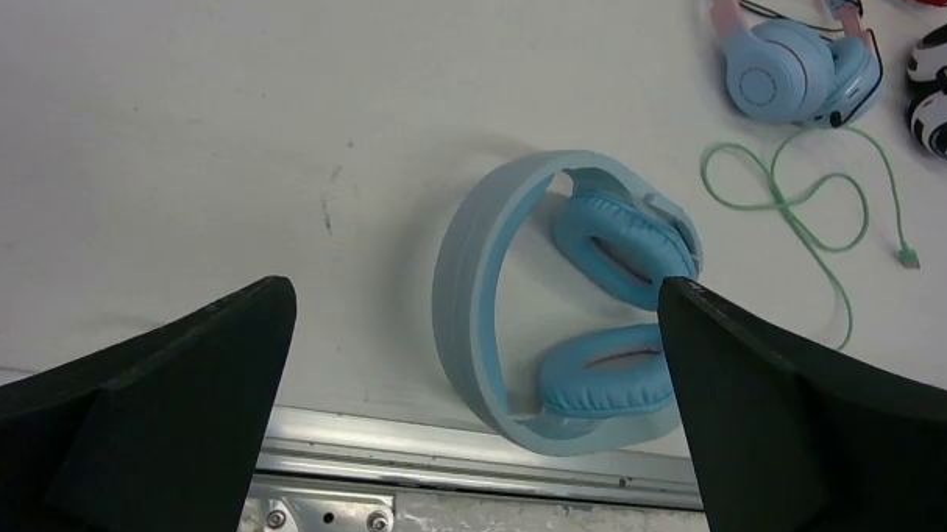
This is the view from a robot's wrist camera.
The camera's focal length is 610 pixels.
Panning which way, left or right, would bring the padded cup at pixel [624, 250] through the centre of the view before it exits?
right
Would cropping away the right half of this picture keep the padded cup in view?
no
